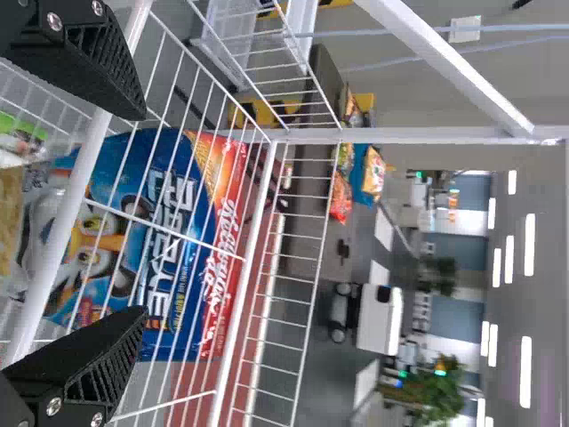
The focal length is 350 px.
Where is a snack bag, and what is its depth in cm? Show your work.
Position in the image: (340, 208)
Edge pixels: (339, 221), (344, 179)
Apparent size = √((344 − 339)² + (221 − 179)²) = 42 px
Real size ≈ 16.3 cm
Depth = focal length × real size ÷ apparent size = 350 × 16.3 ÷ 42 = 135.8 cm
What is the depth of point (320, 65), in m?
1.160
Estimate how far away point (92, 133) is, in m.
0.252
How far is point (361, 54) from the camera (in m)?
1.676
